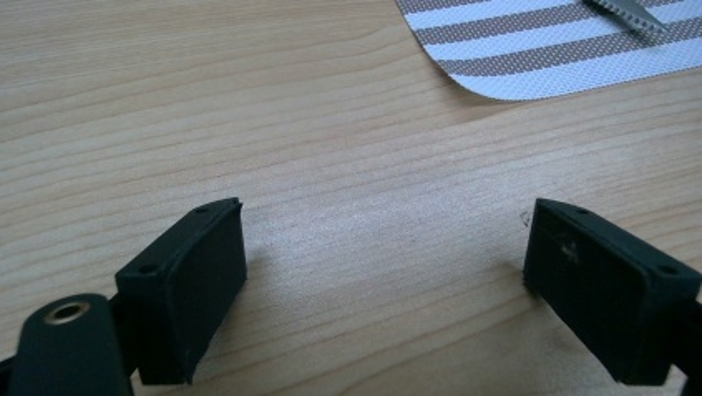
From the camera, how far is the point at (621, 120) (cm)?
13
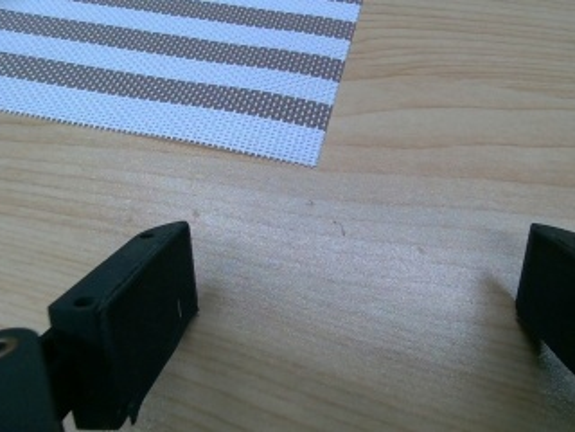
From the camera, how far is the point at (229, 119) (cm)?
13
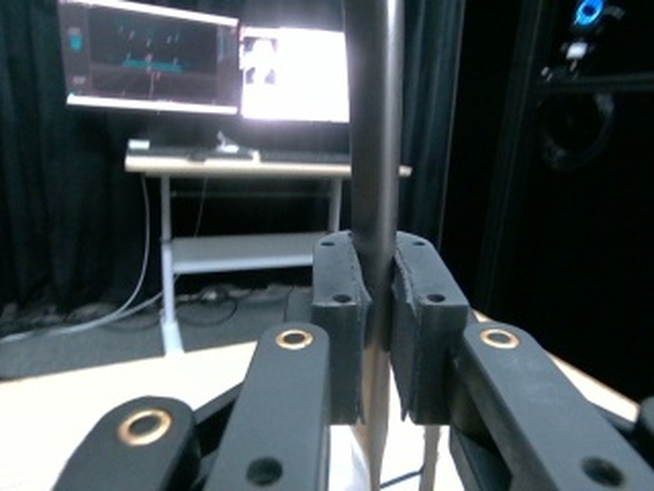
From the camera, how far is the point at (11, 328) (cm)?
171
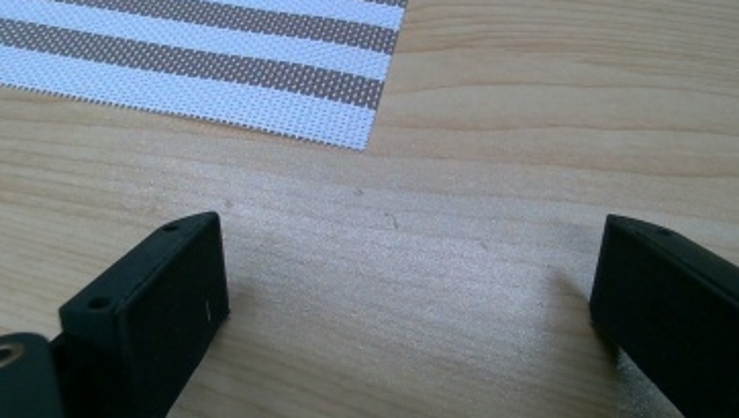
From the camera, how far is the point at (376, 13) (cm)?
15
